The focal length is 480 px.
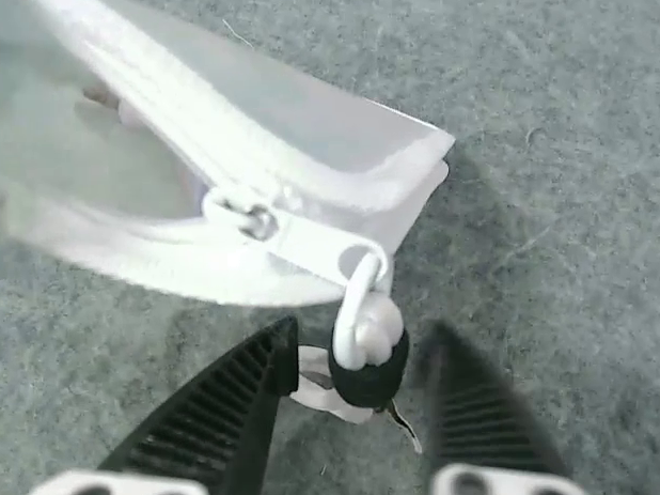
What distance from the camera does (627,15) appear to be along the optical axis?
0.963 feet

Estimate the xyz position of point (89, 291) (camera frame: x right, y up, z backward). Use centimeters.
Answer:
(-12.2, -2.2, -24.8)

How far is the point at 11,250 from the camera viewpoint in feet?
0.858

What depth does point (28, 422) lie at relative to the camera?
0.223m

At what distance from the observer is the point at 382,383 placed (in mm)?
114

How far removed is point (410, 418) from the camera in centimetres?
20.8

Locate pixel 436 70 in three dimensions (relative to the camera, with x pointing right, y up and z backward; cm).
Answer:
(6.4, 10.7, -29.1)

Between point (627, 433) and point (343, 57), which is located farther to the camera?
point (343, 57)

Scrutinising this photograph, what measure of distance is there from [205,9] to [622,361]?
0.331 m

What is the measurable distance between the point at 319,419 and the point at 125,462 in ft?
0.459

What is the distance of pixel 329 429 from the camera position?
0.209 metres

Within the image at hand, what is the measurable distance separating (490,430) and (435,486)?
0.068 feet

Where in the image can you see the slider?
(253, 219)

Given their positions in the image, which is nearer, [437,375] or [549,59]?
[437,375]

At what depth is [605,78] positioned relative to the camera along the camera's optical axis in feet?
0.906

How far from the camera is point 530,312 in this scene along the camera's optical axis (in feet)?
0.732

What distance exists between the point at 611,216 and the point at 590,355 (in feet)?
0.240

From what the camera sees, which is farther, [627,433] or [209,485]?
[627,433]
